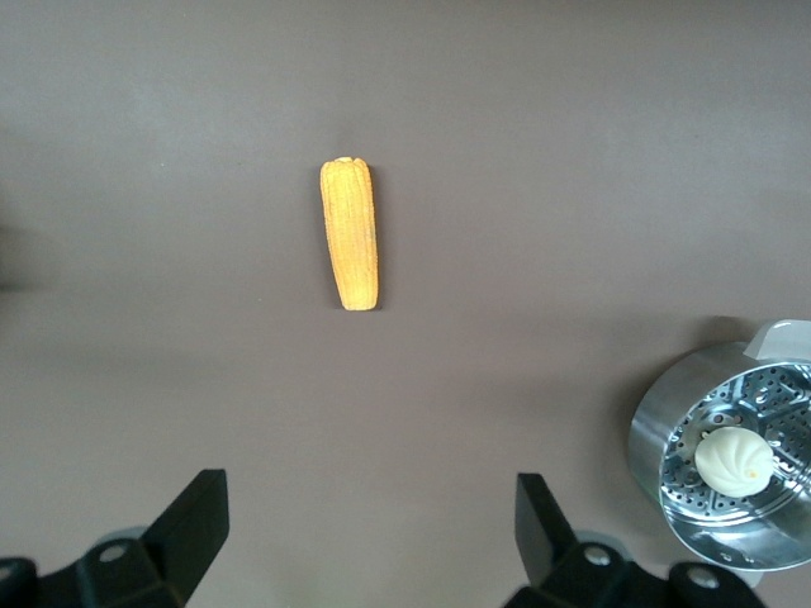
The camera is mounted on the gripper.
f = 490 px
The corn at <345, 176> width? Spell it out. five centimetres
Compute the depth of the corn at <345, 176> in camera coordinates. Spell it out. forty-seven centimetres
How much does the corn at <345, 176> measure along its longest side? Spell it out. sixteen centimetres
